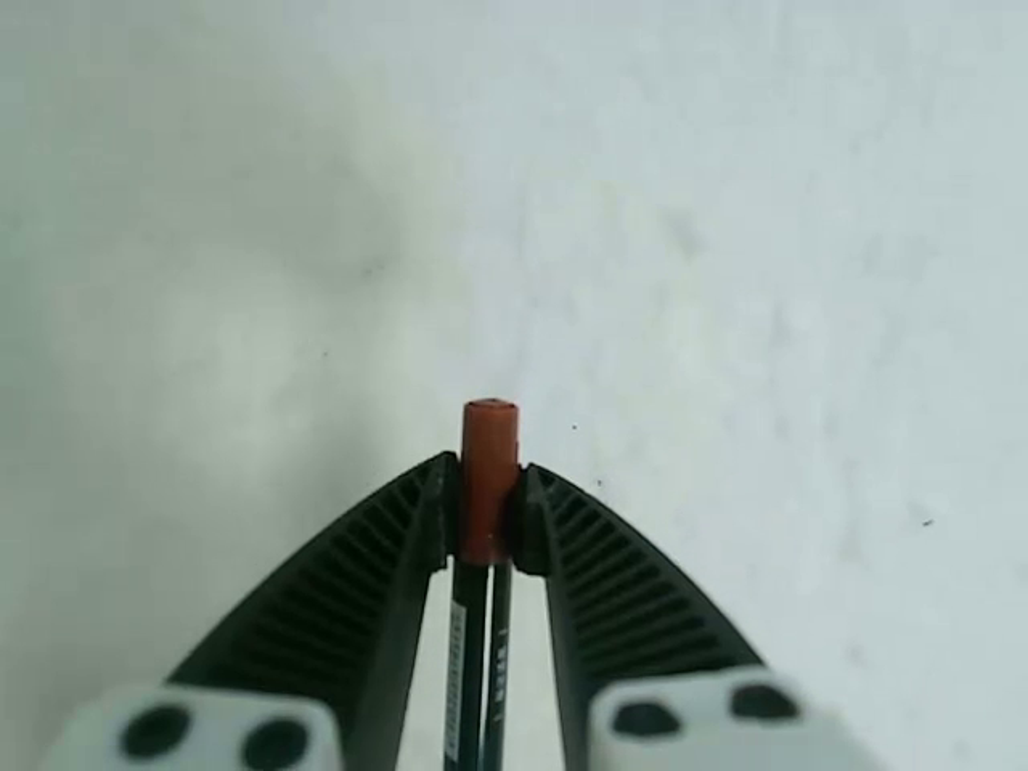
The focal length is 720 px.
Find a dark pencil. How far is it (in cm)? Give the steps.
Position in the image: (489, 458)
Endpoints: (453, 584), (510, 587)
Size in pixels = sqrt((510 - 453)^2 + (587 - 584)^2) = 57 px
Actual size: about 1.1 cm
Depth = focal length * actual size / size in pixels = 720 * 1.1 / 57 = 13.9 cm
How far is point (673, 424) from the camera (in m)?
0.180
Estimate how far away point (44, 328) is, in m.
0.177
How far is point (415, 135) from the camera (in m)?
0.158
